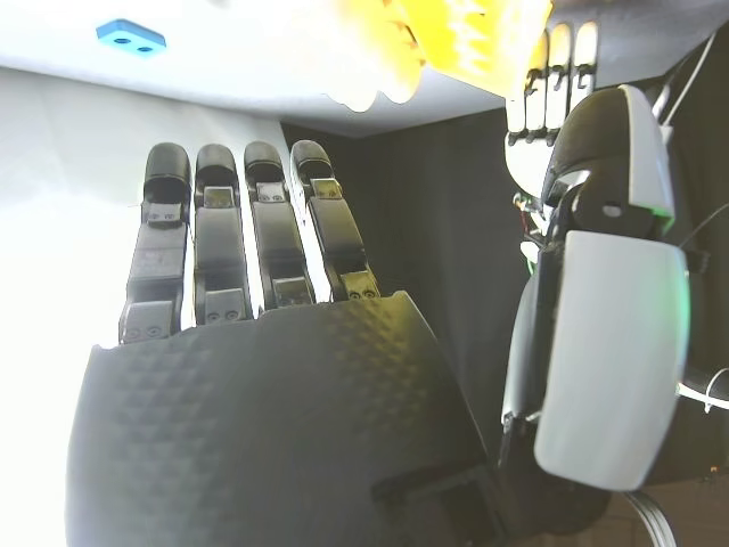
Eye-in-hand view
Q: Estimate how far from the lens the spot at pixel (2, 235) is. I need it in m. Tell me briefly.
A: Approximately 0.297 m.
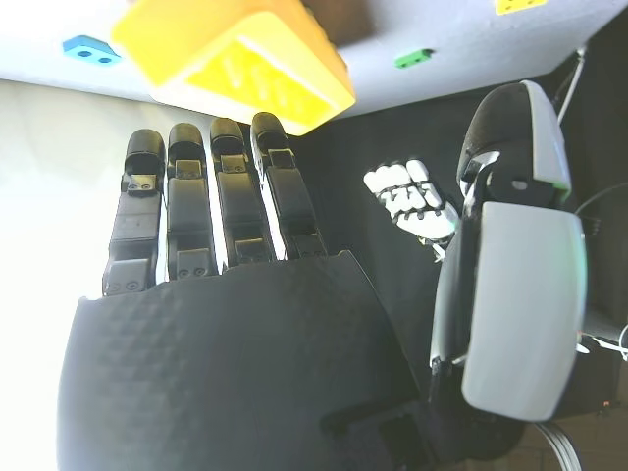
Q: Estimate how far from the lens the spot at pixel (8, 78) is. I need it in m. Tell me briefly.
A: Approximately 0.331 m.
